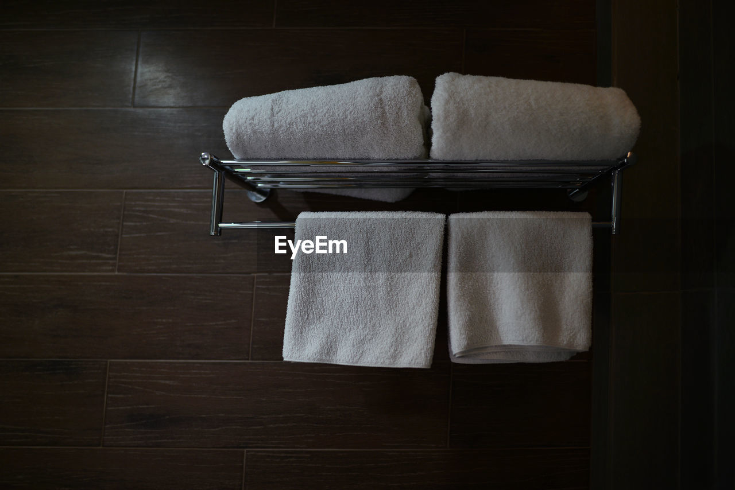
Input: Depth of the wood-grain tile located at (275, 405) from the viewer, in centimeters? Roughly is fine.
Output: 95 centimeters
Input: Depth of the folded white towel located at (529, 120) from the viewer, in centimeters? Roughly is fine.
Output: 73 centimeters
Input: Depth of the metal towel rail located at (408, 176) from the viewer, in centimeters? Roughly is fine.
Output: 83 centimeters
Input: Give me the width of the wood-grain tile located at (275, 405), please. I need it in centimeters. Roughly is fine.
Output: 15 centimeters
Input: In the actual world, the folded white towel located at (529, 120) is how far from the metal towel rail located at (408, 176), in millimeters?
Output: 197 millimeters
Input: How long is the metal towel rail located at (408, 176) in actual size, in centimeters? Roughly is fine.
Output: 64 centimeters
